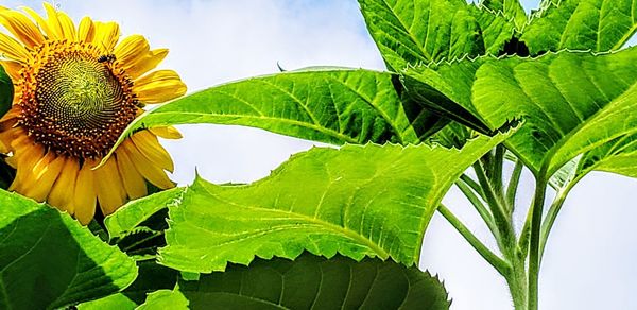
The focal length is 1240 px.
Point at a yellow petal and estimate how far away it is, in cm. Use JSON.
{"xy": [85, 193], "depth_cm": 121.2}
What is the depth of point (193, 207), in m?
0.77
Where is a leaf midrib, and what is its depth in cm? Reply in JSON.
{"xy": [314, 221], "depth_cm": 82.5}
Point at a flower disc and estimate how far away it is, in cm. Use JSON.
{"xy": [75, 102], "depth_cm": 131.5}
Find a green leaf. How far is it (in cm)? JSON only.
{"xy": [319, 205], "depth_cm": 81.2}
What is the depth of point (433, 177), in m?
0.80
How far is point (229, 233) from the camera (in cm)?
80.0
